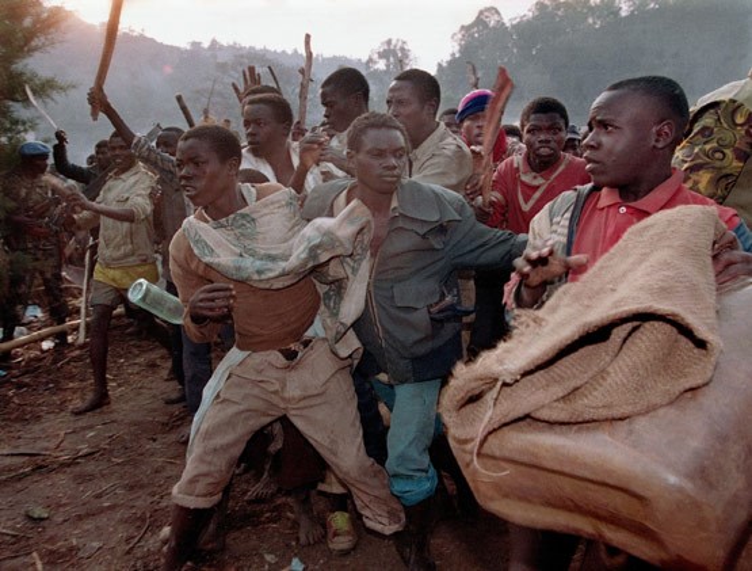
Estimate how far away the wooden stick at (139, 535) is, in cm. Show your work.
Edges: (151, 513), (127, 554)
Real size: about 25.7 cm
Size in pixels = sqrt((151 - 127)^2 + (554 - 513)^2) = 48 px
Focal length: about 560 px
Distance = focal length * real size / size in pixels = 560 * 25.7 / 48 = 299.8 cm
